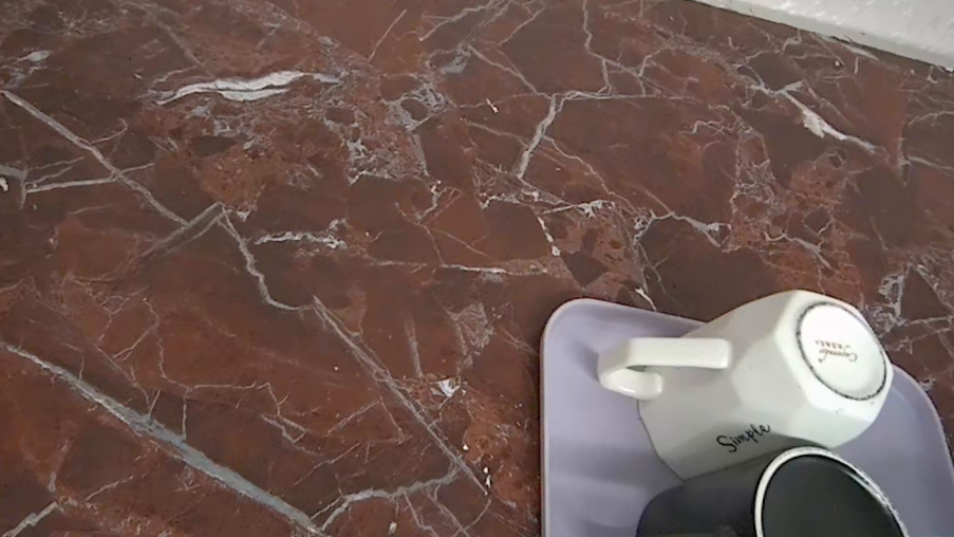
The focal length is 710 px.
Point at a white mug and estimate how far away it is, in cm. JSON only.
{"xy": [766, 381], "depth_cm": 34.2}
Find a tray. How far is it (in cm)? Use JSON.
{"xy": [603, 469], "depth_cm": 40.6}
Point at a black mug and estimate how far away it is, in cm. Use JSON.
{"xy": [787, 518], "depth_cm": 31.4}
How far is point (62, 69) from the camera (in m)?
0.457
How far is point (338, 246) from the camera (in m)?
0.440
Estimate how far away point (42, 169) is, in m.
0.423
